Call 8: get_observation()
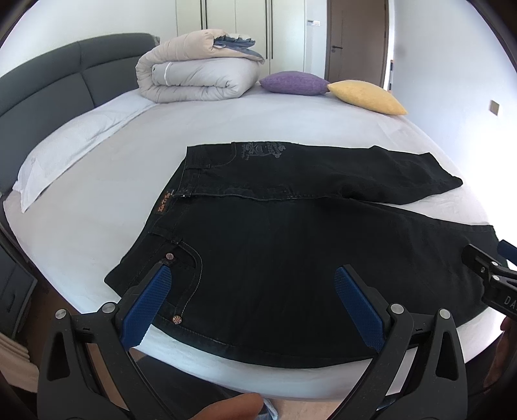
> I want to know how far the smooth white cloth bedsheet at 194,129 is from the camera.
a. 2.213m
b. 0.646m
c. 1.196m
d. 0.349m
b
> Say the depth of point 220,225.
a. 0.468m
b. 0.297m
b
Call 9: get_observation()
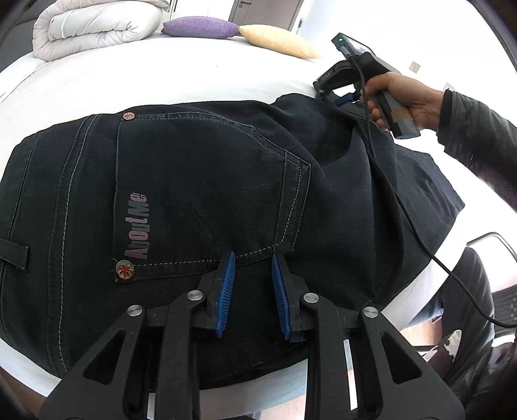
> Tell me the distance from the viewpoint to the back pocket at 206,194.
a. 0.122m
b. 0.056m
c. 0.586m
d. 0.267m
a
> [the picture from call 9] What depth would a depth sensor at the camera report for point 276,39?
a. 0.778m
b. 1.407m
a
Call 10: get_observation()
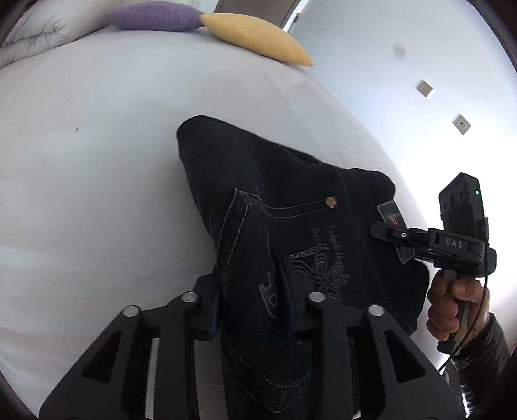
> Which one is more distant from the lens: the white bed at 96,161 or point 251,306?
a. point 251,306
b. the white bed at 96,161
b
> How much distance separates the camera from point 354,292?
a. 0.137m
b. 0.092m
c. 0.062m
a
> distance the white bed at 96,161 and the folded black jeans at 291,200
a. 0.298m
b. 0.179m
b
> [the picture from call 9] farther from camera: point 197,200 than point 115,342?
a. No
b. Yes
b
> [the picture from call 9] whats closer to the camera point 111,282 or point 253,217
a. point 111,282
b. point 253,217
a
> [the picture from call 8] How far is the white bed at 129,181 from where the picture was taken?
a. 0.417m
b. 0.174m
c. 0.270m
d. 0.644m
a
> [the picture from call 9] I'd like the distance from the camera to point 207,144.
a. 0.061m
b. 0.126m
b
